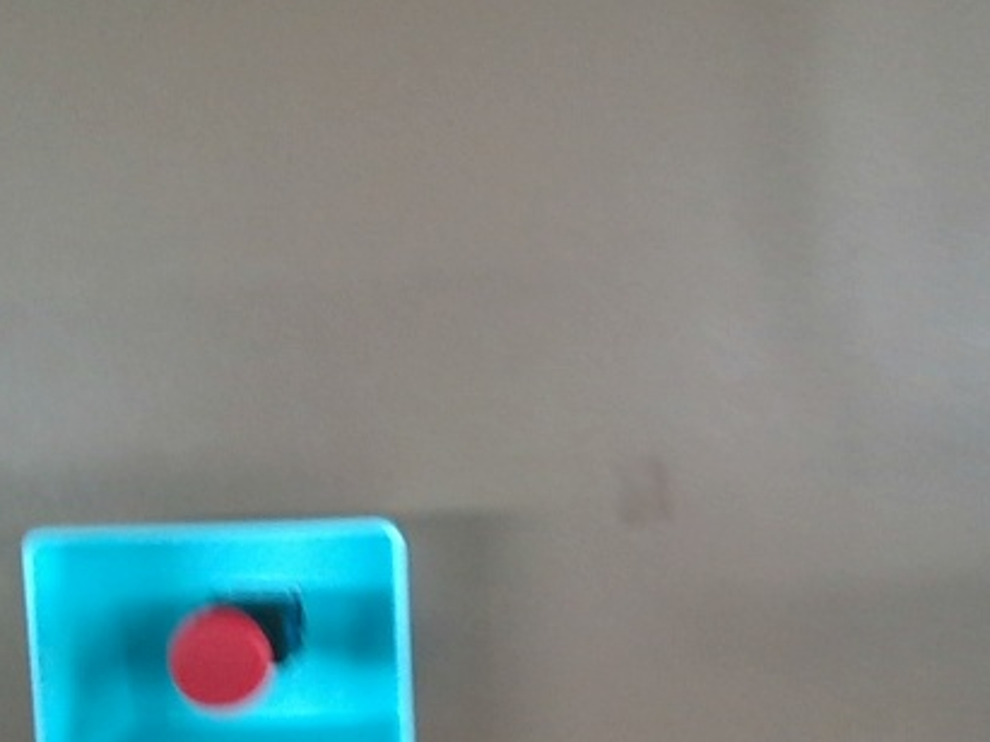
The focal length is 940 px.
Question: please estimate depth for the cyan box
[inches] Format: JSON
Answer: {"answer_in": 16.2}

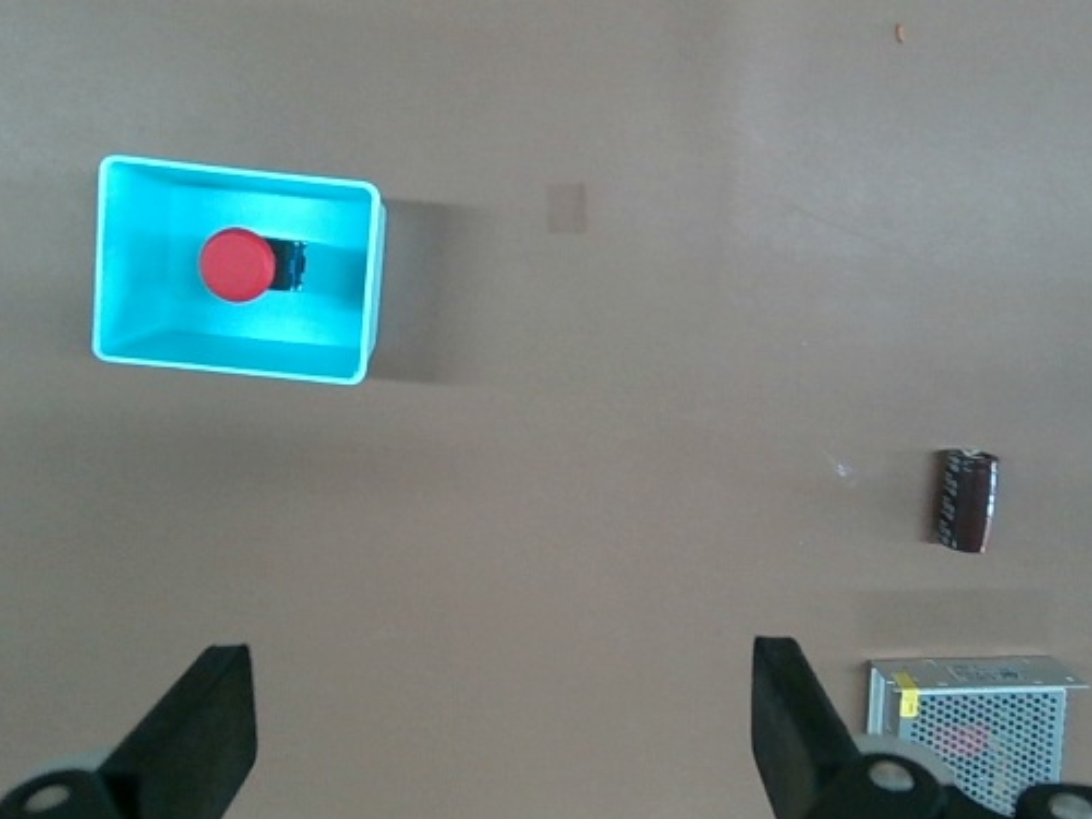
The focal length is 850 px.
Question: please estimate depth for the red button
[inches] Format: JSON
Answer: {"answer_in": 17.2}

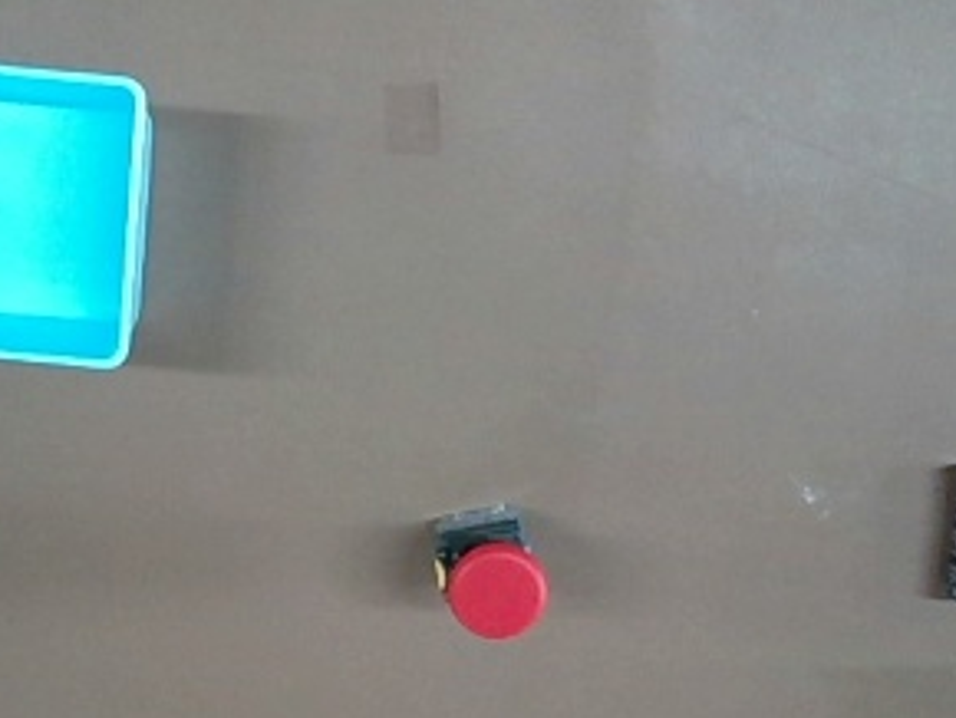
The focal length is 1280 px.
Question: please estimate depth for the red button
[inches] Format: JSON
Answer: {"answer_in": 19.7}

